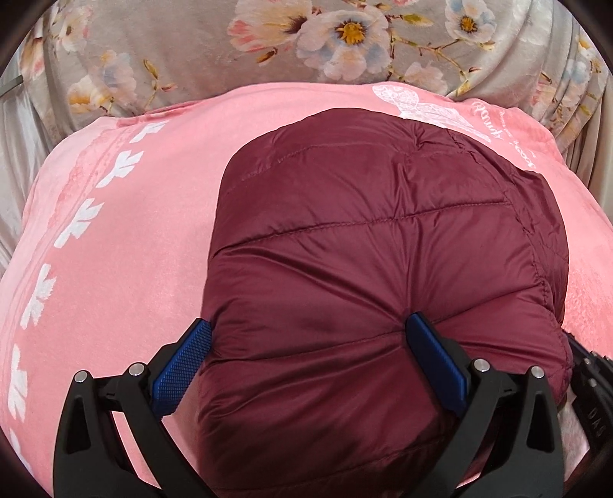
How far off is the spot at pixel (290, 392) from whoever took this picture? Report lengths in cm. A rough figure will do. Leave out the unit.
8

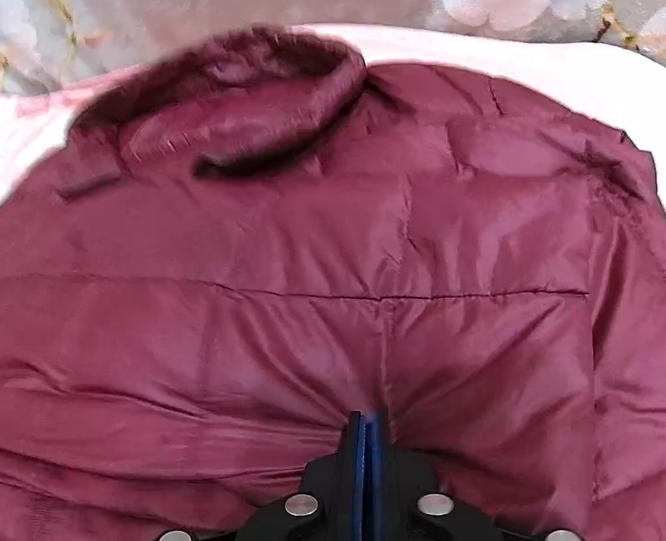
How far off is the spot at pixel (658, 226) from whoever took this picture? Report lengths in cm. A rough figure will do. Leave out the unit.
12

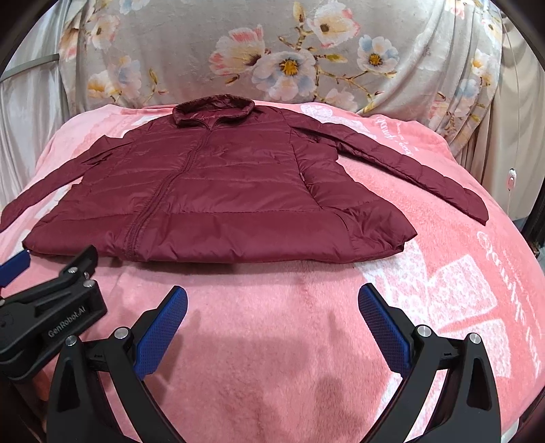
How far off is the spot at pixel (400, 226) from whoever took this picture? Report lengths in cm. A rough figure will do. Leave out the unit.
18

